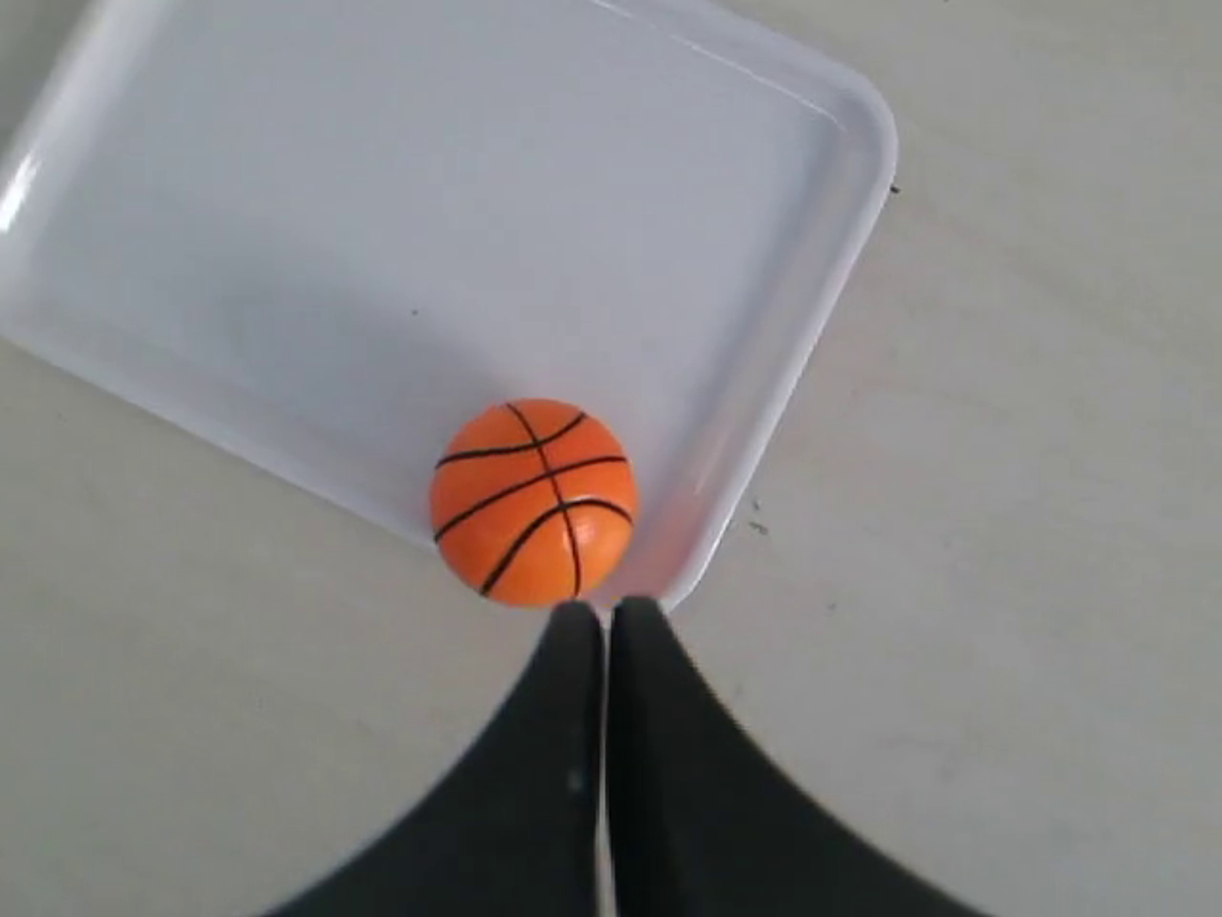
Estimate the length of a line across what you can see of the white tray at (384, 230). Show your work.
True size ≈ 27.1 cm
Opposite edges: (79, 35), (794, 385)
Apparent size = √((794 - 79)² + (385 - 35)²) = 796 px
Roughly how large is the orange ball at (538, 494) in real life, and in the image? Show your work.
True size ≈ 5.8 cm
Opposite edges: (482, 592), (587, 412)
Apparent size = √((587 - 482)² + (592 - 412)²) = 208 px
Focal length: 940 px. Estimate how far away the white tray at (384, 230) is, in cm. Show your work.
Distance = focal length · true size / apparent size = 940 · 27.1 / 796 = 32.0 cm
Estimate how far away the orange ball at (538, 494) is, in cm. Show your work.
Distance = focal length · true size / apparent size = 940 · 5.8 / 208 = 26.2 cm
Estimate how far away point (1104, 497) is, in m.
0.311
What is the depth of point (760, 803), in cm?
7.3
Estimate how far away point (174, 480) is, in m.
0.310
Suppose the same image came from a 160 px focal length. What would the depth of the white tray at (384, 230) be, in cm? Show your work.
Distance = focal length · true size / apparent size = 160 · 27.1 / 796 = 5.4 cm
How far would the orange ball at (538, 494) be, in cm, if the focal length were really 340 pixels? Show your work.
Distance = focal length · true size / apparent size = 340 · 5.8 / 208 = 9.5 cm
